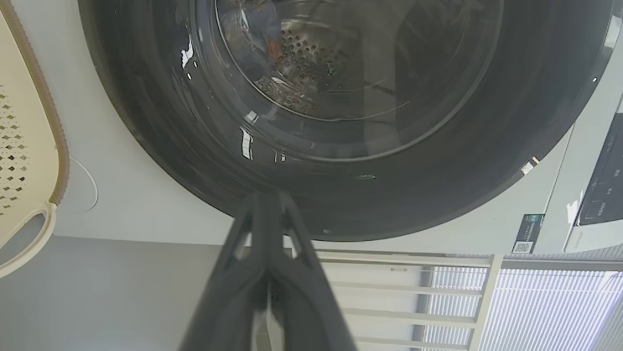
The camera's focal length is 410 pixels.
- closest between the spot at pixel (488, 52) and the spot at pixel (392, 186): spot at pixel (488, 52)
- more distant of the spot at pixel (223, 198) / the spot at pixel (495, 22): spot at pixel (223, 198)
- est. distance the spot at pixel (198, 114) to the spot at pixel (488, 52) (centimetres): 28.2
- the spot at pixel (108, 116) distance from lens (centimetres): 44.7
